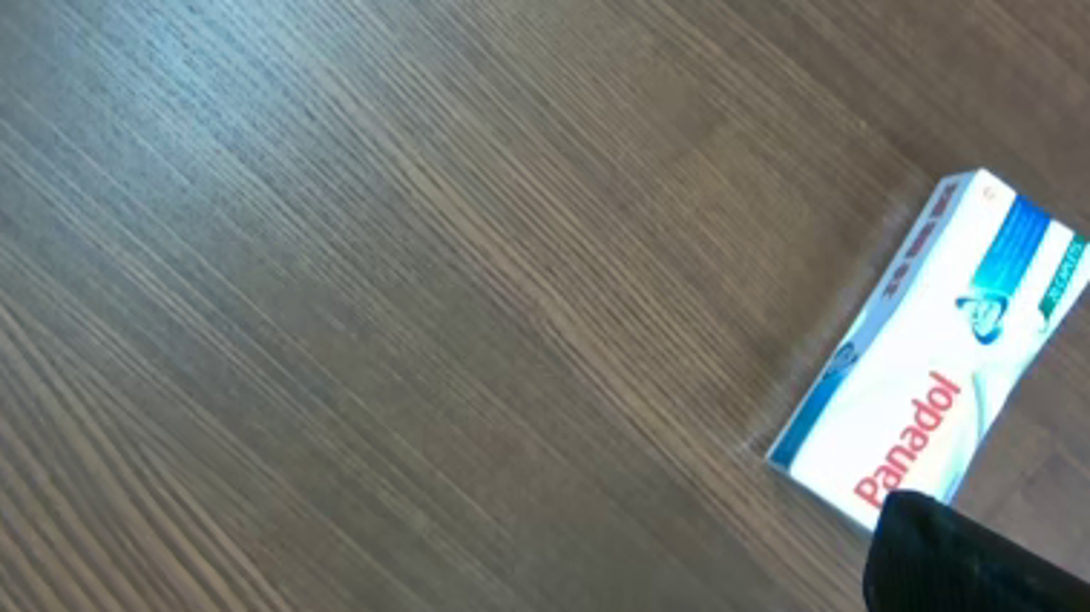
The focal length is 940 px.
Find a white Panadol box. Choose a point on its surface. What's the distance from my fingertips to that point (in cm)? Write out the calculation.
Where the fingertips would meet: at (413, 538), depth: about 9.5 cm
White Panadol box: at (993, 265), depth: about 30.0 cm
Ahead = object depth - fingertip depth = 30.0 - 9.5 = 20.5 cm
Right of the fingertips: about 18.6 cm
Down from the fingertips: about -1.5 cm
Straight-line distance = sqrt(ahead^2 + right^2 + down^2) = sqrt(20.5^2 + 18.6^2 + (-1.5)^2) = 27.7 cm
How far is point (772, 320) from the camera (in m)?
0.323
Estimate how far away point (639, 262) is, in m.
0.322
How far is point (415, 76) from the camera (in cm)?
32.5
